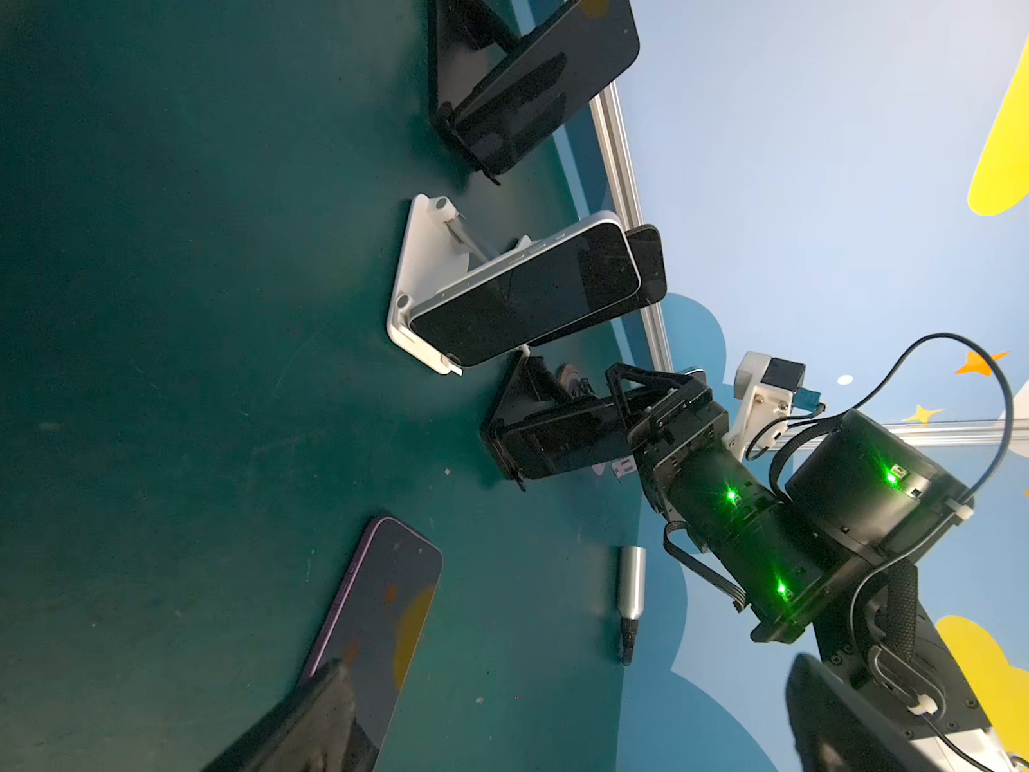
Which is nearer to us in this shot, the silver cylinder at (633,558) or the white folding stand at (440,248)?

The white folding stand.

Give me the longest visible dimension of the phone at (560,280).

14.5 cm.

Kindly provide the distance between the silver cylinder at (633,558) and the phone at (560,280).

59.7 cm.

